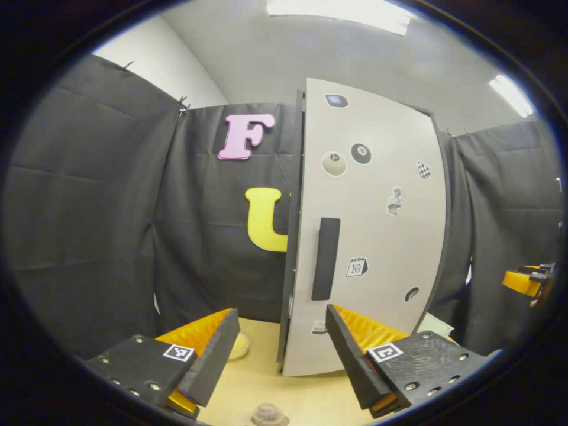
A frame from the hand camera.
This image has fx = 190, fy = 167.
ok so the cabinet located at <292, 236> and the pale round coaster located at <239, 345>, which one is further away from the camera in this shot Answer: the pale round coaster
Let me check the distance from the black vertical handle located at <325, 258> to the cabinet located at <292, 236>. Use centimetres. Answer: 8.6 centimetres
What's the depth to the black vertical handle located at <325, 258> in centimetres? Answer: 36.1 centimetres
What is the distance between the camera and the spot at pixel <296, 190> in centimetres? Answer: 39.4 centimetres
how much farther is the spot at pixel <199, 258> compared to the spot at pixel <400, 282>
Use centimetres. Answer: 46.2 centimetres
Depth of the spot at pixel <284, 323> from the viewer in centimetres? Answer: 38.4 centimetres
